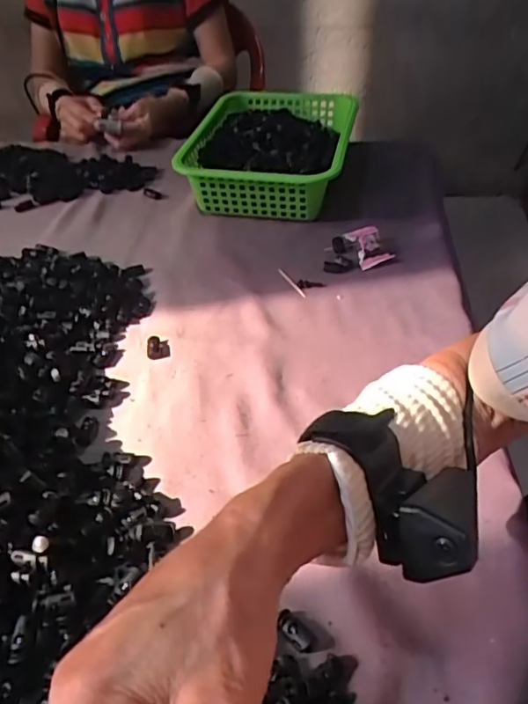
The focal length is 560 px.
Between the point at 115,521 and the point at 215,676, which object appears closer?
the point at 215,676

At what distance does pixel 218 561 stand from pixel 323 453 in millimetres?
78

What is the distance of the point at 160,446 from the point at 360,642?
0.740 feet

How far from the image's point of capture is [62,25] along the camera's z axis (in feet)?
3.51

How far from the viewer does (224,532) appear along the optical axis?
20.6 cm

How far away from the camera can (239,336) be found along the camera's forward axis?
587 millimetres

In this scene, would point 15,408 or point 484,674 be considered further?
point 15,408

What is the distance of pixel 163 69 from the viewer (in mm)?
1095

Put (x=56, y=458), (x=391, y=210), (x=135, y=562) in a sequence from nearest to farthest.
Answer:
(x=135, y=562) → (x=56, y=458) → (x=391, y=210)

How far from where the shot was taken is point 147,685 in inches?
6.57

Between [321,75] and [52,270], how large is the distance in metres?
1.25

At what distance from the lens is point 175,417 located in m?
0.51

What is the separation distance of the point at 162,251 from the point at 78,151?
39.2cm

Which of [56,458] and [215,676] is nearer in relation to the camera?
[215,676]

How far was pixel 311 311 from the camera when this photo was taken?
0.61 m

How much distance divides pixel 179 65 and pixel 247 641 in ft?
3.84

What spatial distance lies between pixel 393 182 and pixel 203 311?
400 millimetres

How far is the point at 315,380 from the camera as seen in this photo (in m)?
0.54

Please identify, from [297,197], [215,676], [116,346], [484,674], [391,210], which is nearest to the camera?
[215,676]

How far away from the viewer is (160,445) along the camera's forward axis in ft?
1.61

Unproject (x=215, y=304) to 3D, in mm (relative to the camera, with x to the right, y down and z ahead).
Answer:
(-55, -53, 631)

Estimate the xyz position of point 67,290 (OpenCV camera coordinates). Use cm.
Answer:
(-21.4, -6.7, 61.0)

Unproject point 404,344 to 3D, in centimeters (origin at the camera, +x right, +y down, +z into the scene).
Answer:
(14.5, -0.8, 57.9)
